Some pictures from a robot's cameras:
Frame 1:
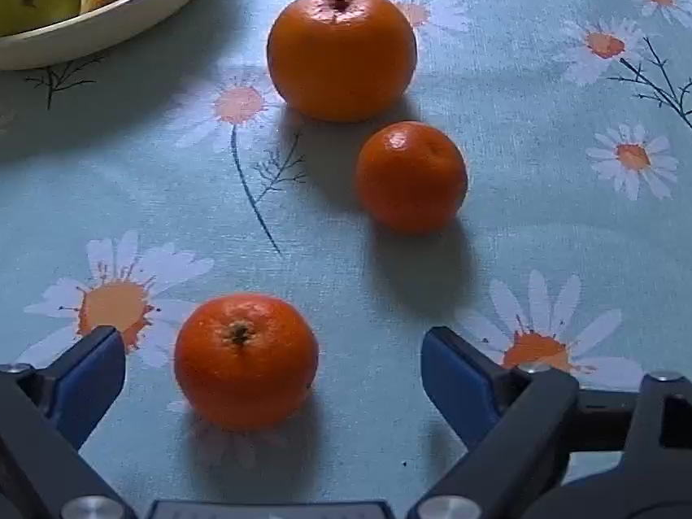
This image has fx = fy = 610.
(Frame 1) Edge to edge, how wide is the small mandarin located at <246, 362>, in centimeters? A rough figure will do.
4 cm.
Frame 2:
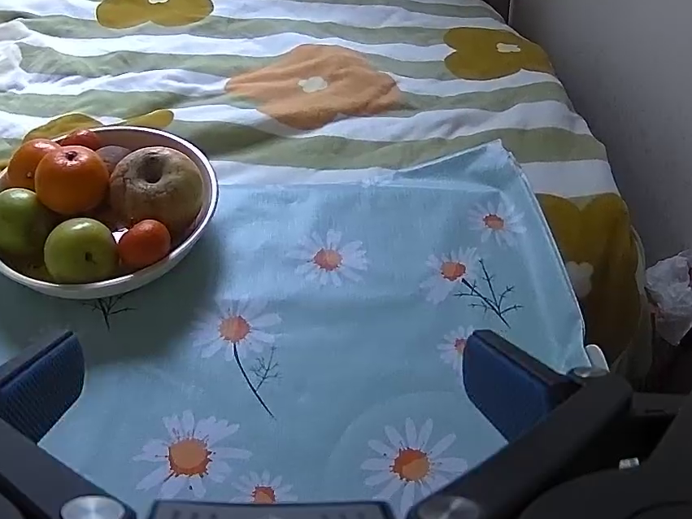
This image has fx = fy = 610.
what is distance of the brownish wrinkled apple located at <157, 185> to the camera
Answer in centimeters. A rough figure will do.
45 cm.
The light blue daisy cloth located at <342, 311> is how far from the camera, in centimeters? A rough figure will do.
43 cm.
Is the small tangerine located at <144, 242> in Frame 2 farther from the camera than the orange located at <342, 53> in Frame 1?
Yes.
